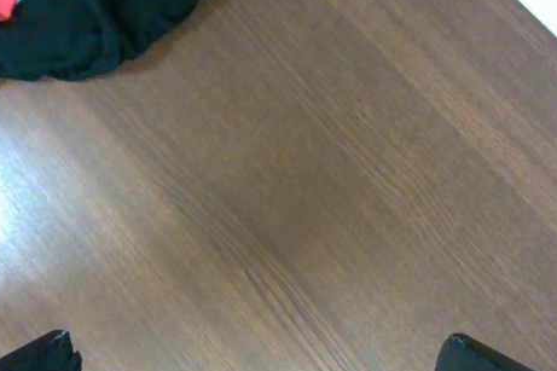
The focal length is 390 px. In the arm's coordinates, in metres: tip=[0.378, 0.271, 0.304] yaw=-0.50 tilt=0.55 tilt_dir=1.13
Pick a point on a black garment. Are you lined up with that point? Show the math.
Black garment: pixel (73, 33)
Where the gripper would land: (268, 280)
Gap right in the image ≈ -0.210 m
Gap up in the image ≈ 0.261 m
Image right, in the arm's axes = (cos(yaw), sin(yaw)) = (cos(-0.50), sin(-0.50)) = (0.878, -0.479)
Image up, in the arm's axes = (-sin(yaw), cos(yaw)) = (0.479, 0.878)
Move = gap right · image right + gap up · image up = -0.210 · (0.878, -0.479) + 0.261 · (0.479, 0.878) = (-0.059, 0.330) m
Target = tip + move = (0.378, 0.271) + (-0.059, 0.330) = (0.319, 0.601) m
Distance to move = √((-0.059)² + 0.330²) = 0.335 m
Lined up (within 0.02 m)? 0.335 ≥ 0.02, so no
